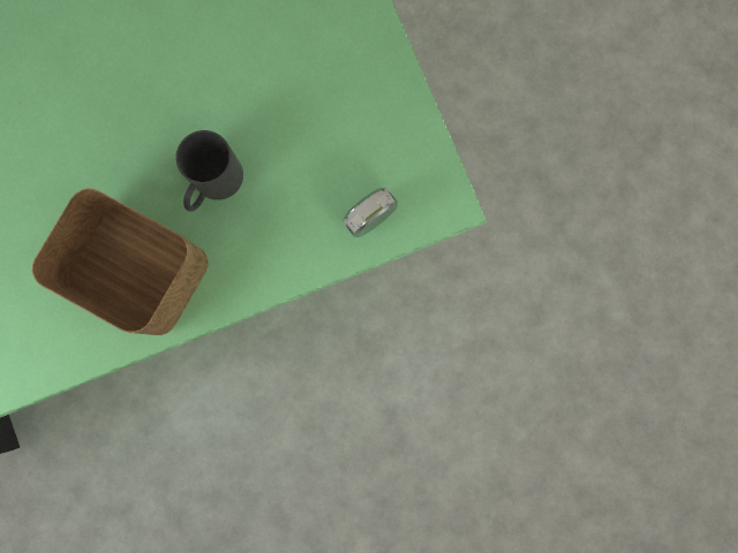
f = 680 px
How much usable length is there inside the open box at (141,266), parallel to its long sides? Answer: around 18.3 centimetres
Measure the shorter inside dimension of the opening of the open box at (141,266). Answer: around 15.0 centimetres
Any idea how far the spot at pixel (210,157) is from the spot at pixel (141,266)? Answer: around 20.4 centimetres
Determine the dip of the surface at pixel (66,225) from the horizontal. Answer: around 90 degrees
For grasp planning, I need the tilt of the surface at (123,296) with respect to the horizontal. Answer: around 0 degrees
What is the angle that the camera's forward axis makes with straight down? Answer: around 7 degrees
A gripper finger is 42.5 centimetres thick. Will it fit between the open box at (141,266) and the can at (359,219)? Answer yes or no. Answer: no
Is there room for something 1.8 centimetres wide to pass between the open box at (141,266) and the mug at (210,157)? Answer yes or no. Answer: yes
